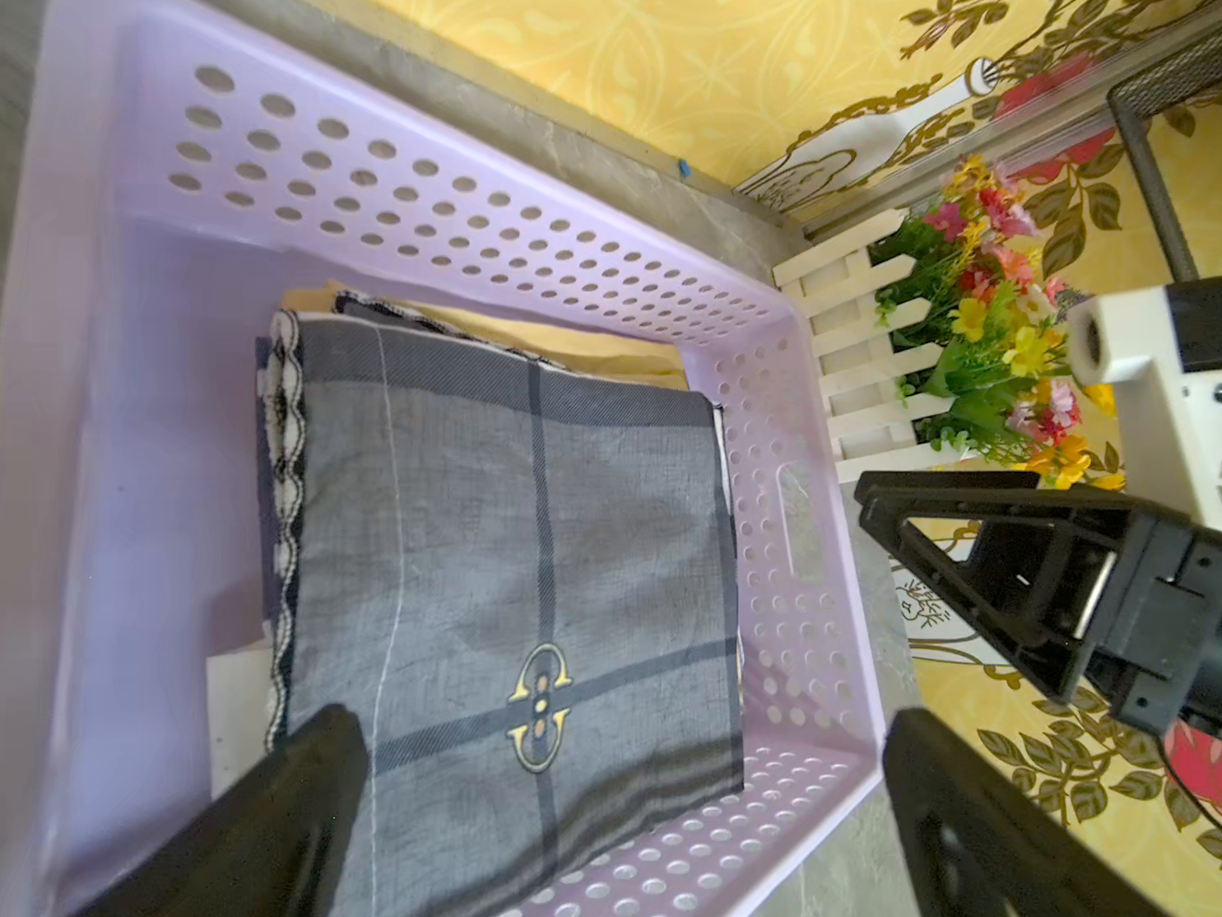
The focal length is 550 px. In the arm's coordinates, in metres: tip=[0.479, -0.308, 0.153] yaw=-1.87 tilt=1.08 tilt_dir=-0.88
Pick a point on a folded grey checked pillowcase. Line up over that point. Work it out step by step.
Folded grey checked pillowcase: pixel (504, 544)
Where the gripper would land: (384, 703)
Error right in the image ~ 0.042 m
Error up in the image ~ 0.047 m
Image right, in the arm's axes = (cos(yaw), sin(yaw)) = (cos(-1.87), sin(-1.87)) = (-0.295, -0.956)
Image up, in the arm's axes = (-sin(yaw), cos(yaw)) = (0.956, -0.295)
Move = error right * image right + error up * image up = 0.042 * (-0.295, -0.956) + 0.047 * (0.956, -0.295) = (0.033, -0.054) m
New position = tip + move = (0.479, -0.308) + (0.033, -0.054) = (0.512, -0.362) m
Distance to move = sqrt(0.033**2 + (-0.054)**2) = 0.063 m
Lined up to begin with (within 0.02 m)? 0.063 >= 0.02, so no
